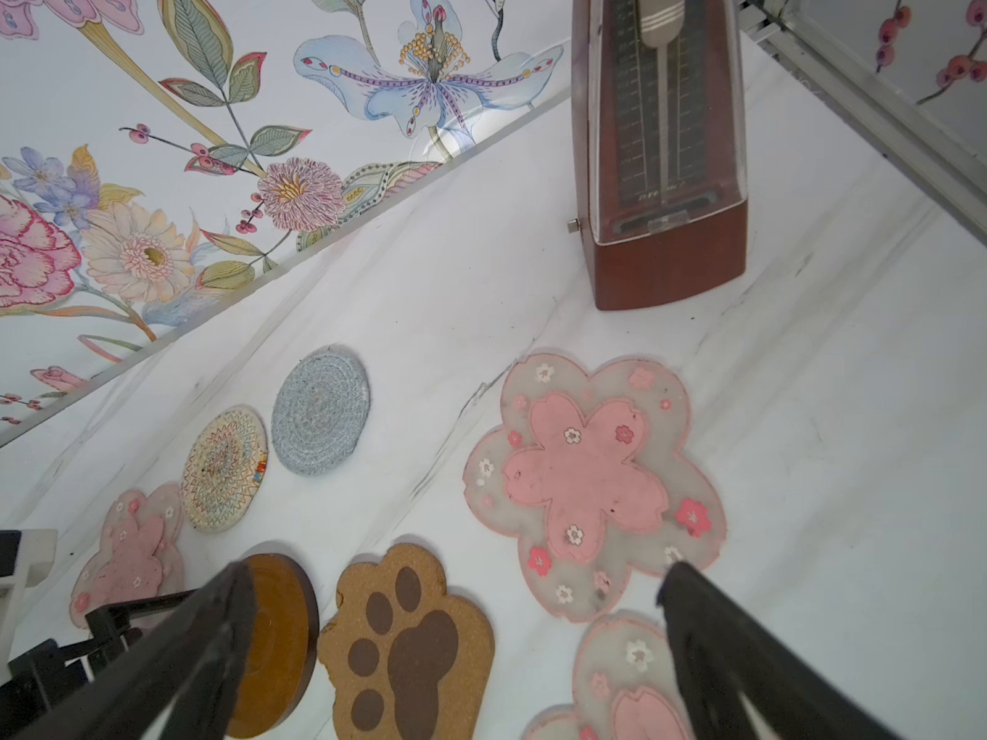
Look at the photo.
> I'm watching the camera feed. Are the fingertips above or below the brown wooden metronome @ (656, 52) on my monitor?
Below.
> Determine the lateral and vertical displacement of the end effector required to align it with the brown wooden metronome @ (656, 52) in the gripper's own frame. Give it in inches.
Right by 3.4 in; up by 4.5 in.
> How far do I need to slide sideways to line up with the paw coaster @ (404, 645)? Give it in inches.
Left by 1.1 in.
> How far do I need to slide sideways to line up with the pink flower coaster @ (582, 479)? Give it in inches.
Right by 3.3 in.
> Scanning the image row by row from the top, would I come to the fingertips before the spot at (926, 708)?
Yes.
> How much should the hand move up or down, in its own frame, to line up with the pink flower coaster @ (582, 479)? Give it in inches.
Down by 3.8 in.
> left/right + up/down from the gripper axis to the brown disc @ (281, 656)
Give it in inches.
Left by 4.7 in; down by 9.0 in.
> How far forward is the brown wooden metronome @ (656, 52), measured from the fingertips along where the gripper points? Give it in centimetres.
13.8 cm.
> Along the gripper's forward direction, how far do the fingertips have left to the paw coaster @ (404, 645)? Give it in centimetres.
9.7 cm.
